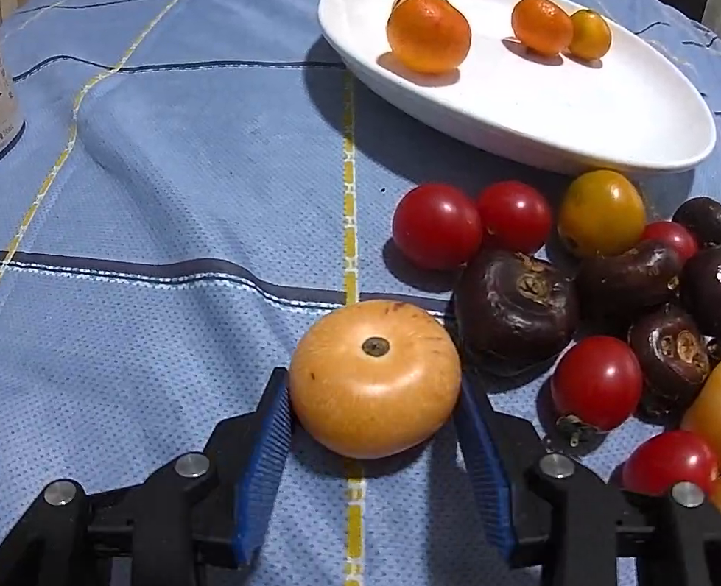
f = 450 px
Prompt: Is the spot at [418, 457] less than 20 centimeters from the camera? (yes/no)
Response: yes

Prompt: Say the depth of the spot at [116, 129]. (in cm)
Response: 20 centimeters.

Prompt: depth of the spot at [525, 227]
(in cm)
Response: The camera is 15 centimeters from the spot at [525, 227].

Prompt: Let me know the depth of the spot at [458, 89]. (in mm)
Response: 229 millimeters or so.

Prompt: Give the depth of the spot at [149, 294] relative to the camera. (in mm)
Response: The spot at [149, 294] sits about 151 millimeters away.

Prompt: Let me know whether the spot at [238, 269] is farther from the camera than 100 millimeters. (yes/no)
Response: yes

